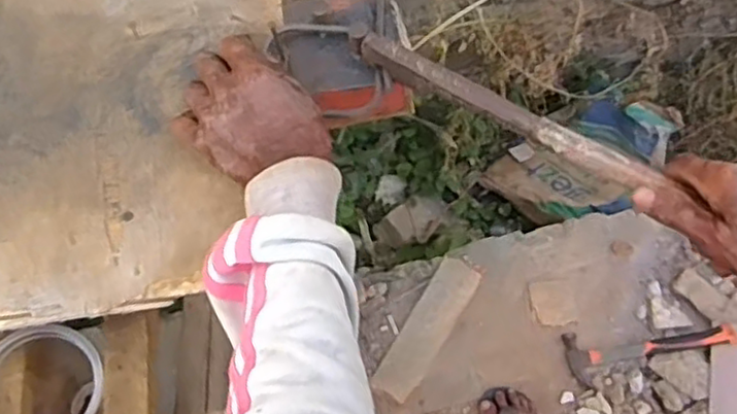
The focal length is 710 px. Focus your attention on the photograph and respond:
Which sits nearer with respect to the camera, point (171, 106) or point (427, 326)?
point (171, 106)

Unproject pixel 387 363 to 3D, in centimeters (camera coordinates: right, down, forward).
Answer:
(3.9, 32.6, 147.3)

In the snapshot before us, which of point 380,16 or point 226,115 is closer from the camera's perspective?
point 226,115

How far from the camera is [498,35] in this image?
1.648 metres

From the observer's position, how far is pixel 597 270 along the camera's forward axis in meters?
1.544

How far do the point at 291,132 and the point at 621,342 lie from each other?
1.171 meters

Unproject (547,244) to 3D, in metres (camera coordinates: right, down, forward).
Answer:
(0.407, 0.085, 1.594)

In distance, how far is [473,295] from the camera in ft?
4.935

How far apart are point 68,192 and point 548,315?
116.3 cm

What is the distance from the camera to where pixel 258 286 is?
0.444 m

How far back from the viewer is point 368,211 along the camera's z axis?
214.5 cm

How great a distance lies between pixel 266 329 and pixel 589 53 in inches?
75.58

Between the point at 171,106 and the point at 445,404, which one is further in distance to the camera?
the point at 445,404

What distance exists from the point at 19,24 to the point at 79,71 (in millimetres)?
76

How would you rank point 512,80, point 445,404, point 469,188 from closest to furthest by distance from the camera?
point 445,404 → point 512,80 → point 469,188

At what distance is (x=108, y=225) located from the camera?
1.770 ft

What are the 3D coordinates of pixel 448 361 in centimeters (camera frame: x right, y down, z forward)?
(16.7, 32.2, 145.9)

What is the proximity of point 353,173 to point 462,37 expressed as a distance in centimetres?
46.9

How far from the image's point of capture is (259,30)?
1.979 feet

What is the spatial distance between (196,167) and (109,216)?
75 mm

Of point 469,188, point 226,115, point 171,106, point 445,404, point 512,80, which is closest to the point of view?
point 226,115

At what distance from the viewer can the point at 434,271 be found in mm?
1541

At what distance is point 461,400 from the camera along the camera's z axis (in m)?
1.428
